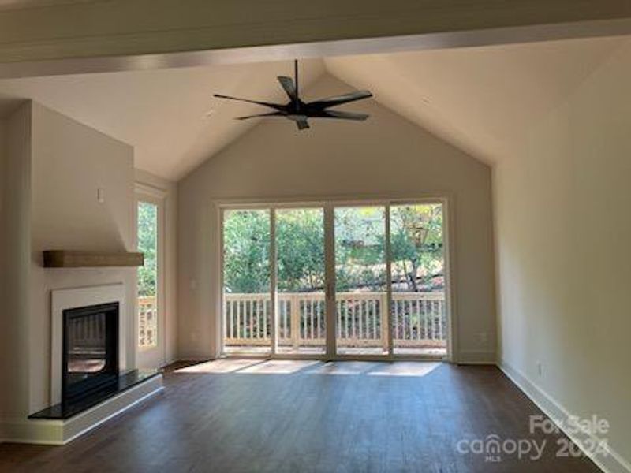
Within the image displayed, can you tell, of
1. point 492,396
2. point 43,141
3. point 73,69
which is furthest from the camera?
point 492,396

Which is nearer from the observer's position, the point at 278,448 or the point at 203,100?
the point at 278,448

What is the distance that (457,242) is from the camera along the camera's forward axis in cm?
667

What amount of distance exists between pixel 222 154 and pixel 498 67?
426 cm

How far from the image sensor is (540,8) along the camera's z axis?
2.30 meters

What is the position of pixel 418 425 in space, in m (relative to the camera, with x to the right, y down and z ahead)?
(0.81, 1.49, 4.11)

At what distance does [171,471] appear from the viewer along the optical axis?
3279mm

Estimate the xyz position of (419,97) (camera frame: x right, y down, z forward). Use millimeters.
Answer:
(1107, -1485, 5543)

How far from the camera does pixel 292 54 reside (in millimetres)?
2598

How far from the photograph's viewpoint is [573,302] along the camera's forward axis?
12.1ft

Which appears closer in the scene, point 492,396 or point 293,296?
point 492,396

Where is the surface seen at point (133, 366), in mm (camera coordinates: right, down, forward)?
(-1903, 1366, 5438)

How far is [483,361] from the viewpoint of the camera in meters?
6.50

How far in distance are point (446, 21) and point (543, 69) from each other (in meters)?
1.45

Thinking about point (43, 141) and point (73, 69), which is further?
point (43, 141)

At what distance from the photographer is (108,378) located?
16.3 feet

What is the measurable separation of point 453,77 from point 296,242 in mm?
3343

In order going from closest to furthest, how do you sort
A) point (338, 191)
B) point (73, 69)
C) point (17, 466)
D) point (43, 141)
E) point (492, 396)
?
1. point (73, 69)
2. point (17, 466)
3. point (43, 141)
4. point (492, 396)
5. point (338, 191)

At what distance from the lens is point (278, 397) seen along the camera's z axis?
4996 mm

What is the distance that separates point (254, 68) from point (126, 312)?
289 cm

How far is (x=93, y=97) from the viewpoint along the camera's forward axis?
4375mm

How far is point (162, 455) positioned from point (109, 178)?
109 inches

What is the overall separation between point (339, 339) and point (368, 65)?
3.47 metres
